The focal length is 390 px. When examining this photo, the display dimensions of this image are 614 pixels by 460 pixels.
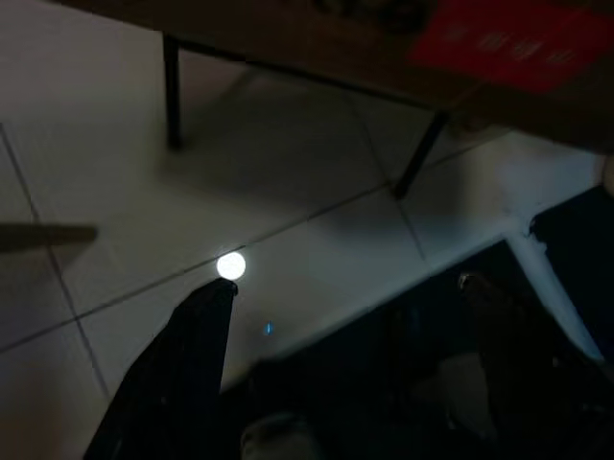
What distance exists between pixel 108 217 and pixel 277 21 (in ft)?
1.743

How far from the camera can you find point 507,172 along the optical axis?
32.73 inches

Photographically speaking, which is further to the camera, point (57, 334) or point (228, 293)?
point (57, 334)

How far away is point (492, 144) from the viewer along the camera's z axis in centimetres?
83.5

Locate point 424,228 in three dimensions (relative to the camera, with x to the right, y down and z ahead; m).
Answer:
(0.225, -0.001, 0.779)

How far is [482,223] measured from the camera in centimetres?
80.3

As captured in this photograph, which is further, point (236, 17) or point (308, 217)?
point (308, 217)

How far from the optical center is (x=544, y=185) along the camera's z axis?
84.1cm

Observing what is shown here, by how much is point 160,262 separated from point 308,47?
503 mm

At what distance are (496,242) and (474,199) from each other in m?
0.099

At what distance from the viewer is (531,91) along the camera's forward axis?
28.1 cm

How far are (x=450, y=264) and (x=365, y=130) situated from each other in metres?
0.316

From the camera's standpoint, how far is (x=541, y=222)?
826mm

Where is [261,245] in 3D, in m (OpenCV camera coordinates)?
(-0.090, 0.031, 0.714)

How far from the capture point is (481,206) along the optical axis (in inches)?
31.88

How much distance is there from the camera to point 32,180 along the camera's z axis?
650 millimetres

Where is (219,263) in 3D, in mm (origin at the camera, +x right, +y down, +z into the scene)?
(-161, 60, 690)

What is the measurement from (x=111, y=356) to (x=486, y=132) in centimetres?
81.5

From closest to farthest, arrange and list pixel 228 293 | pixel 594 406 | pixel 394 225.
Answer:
pixel 594 406 → pixel 228 293 → pixel 394 225

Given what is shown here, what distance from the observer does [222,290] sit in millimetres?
97

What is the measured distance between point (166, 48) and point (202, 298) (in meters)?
0.585

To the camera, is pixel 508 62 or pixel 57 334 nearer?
pixel 508 62

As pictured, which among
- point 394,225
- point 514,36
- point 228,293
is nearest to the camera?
point 228,293
